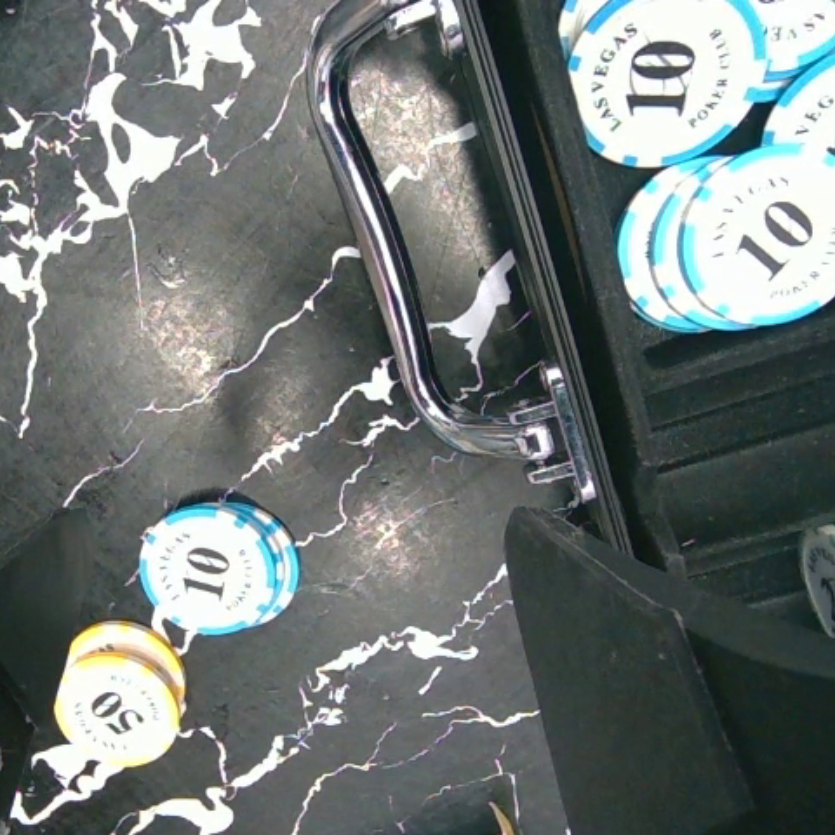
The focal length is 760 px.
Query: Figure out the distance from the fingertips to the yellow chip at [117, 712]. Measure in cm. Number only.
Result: 12.6
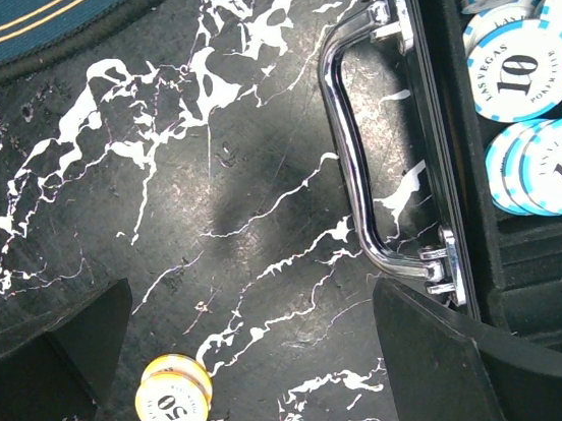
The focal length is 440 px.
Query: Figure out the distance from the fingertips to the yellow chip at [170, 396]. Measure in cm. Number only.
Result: 12.0
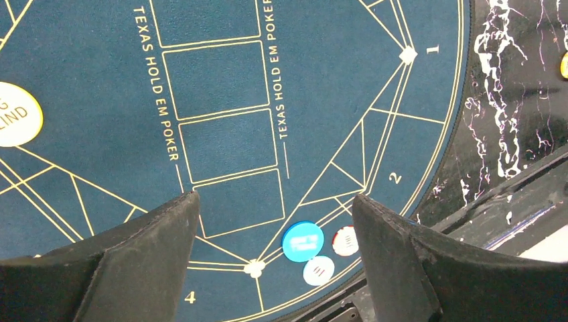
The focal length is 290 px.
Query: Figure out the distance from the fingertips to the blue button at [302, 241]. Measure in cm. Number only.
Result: 19.9
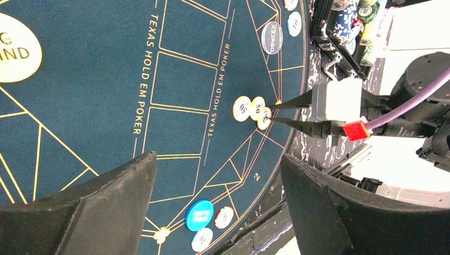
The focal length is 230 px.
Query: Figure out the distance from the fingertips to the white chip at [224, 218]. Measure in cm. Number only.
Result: 27.9
